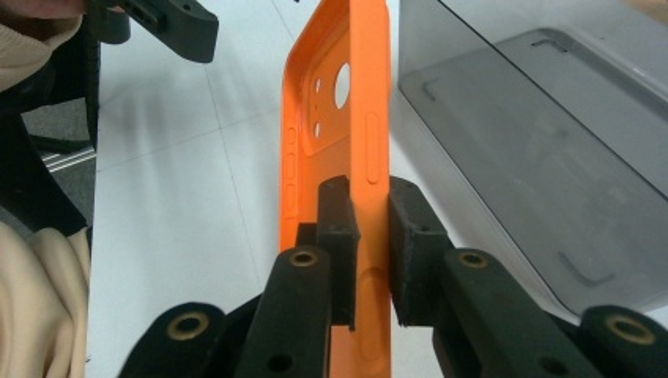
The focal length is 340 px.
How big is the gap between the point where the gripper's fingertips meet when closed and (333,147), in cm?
4.5

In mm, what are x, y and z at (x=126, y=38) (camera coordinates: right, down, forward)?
(-140, -102, 231)

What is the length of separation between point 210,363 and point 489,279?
49 millimetres

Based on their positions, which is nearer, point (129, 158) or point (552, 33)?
point (129, 158)

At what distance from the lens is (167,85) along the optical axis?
1.079ft

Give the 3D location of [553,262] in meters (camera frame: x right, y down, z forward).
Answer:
(0.116, 0.039, 0.178)

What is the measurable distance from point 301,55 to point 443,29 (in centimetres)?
8.0

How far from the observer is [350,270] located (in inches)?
2.94

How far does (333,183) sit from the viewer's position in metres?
0.101

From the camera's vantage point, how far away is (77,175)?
1182mm

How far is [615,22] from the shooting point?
305 mm

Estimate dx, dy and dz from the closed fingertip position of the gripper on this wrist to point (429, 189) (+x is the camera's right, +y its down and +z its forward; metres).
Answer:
(0.057, -0.006, 0.123)

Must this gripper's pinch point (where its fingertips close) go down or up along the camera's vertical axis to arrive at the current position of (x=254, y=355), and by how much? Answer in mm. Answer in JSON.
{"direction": "down", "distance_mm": 16}

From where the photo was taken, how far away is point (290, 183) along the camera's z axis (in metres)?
0.197

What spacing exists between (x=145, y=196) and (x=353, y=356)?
0.232 meters

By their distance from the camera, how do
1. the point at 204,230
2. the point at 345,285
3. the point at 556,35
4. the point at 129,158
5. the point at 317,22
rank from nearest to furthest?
1. the point at 345,285
2. the point at 317,22
3. the point at 204,230
4. the point at 129,158
5. the point at 556,35

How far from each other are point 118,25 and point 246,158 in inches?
4.68

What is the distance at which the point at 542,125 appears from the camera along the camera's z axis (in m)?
0.146

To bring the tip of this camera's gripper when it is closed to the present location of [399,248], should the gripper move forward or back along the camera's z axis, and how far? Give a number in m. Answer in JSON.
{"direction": "back", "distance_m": 0.034}

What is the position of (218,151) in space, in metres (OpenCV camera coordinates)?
(-0.093, -0.029, 0.277)

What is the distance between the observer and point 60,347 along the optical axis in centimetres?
27.8

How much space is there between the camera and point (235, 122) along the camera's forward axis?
294mm

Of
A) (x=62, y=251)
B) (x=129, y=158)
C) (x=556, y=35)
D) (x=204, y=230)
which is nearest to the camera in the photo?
(x=204, y=230)

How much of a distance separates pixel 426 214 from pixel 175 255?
0.657ft

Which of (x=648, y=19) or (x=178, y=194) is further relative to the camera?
(x=648, y=19)

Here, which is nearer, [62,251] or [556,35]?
[556,35]

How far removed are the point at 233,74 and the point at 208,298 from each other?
213mm
